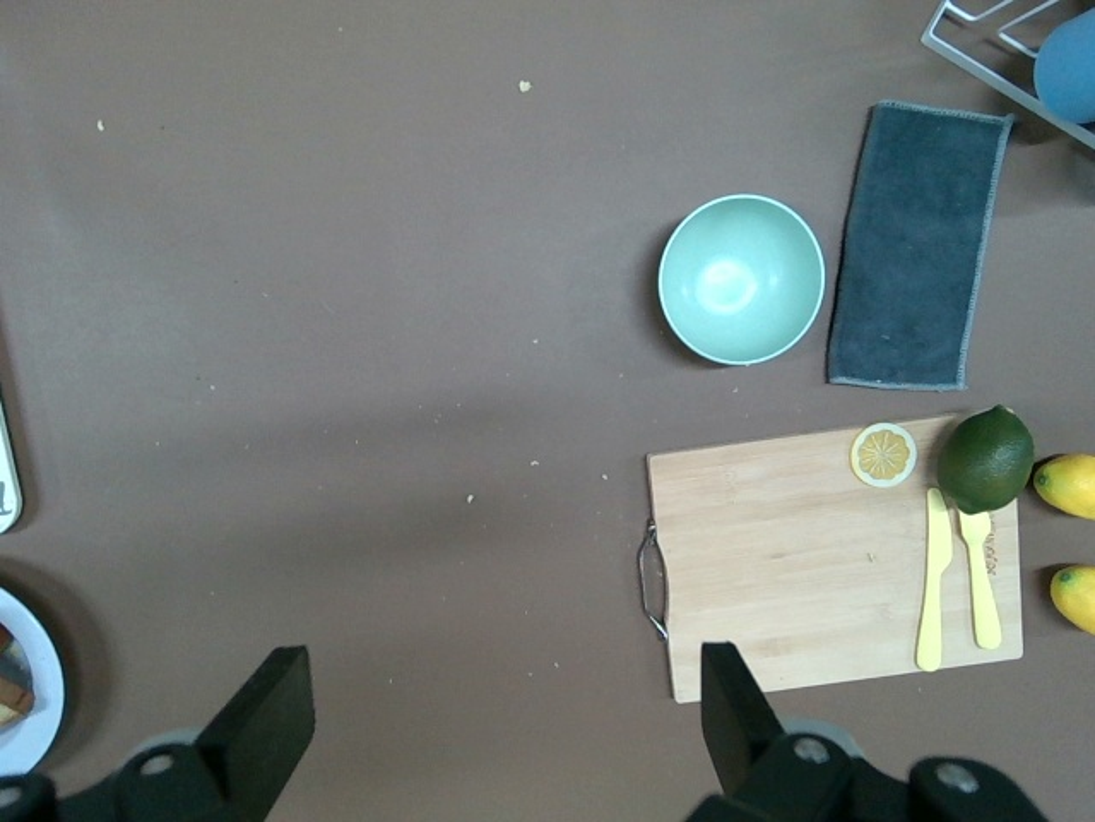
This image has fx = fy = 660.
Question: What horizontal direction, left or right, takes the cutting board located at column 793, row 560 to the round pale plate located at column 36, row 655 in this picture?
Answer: left

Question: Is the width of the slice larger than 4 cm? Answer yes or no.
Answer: yes

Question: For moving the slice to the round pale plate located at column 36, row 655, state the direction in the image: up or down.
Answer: down

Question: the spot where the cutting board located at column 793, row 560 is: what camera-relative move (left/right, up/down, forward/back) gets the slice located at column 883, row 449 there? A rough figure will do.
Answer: left 8 cm; down 10 cm; forward 1 cm

